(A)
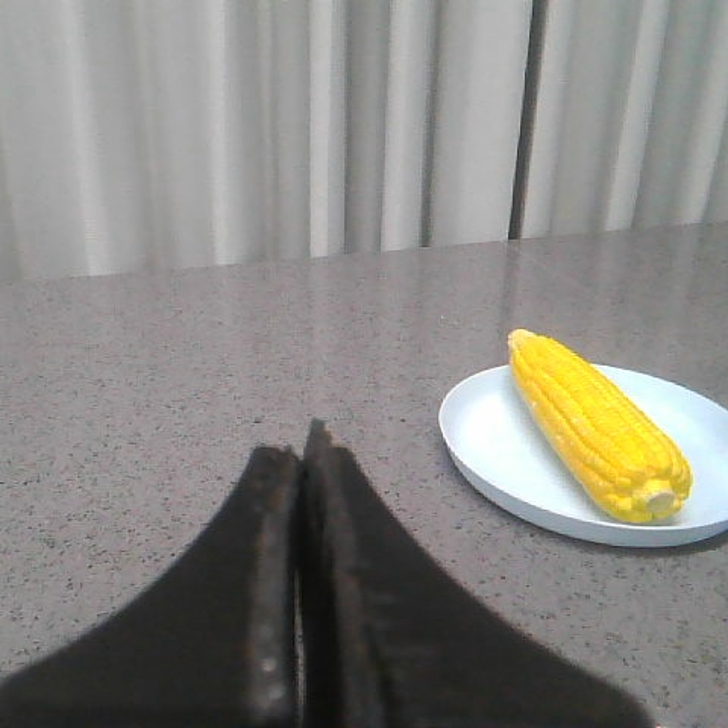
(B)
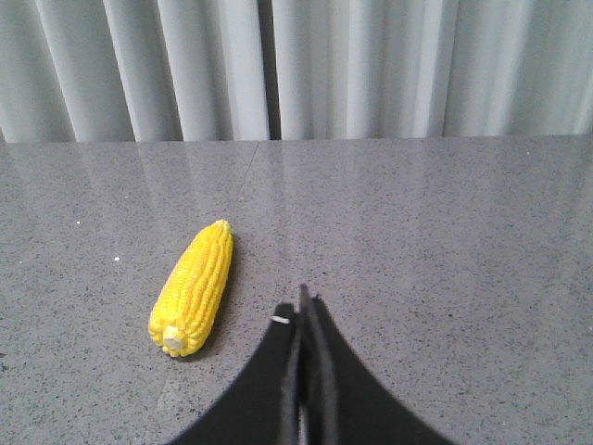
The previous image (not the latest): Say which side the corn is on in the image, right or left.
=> right
